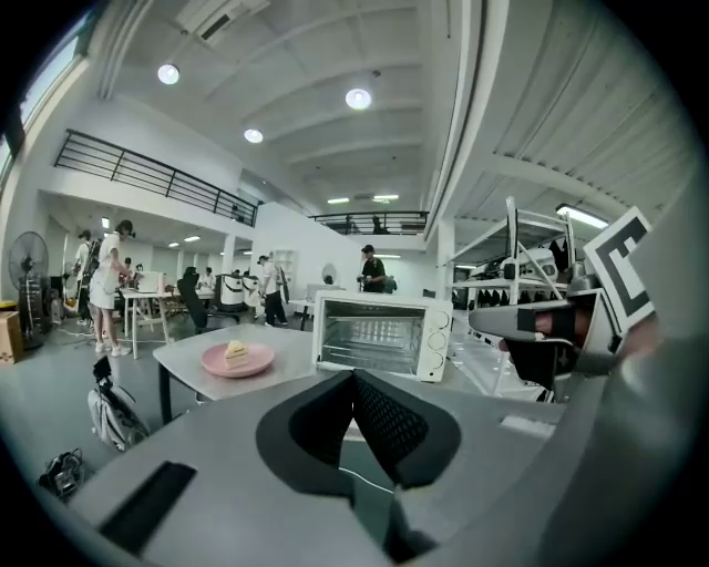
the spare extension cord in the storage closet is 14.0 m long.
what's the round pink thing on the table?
it's a plate.

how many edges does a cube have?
a cube has 12 edges.

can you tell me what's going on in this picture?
a gripper faces a table holding a white countertop appliance and some food, inside a big bright workspace with several people in the background.

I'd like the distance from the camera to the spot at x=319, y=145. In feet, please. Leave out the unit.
14.4

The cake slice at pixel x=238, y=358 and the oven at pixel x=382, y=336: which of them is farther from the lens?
oven

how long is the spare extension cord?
the spare extension cord is 14.0 m long.

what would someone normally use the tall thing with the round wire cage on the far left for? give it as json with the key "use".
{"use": "blowing air around to cool a room"}

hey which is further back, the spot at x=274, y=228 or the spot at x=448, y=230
spot at x=274, y=228

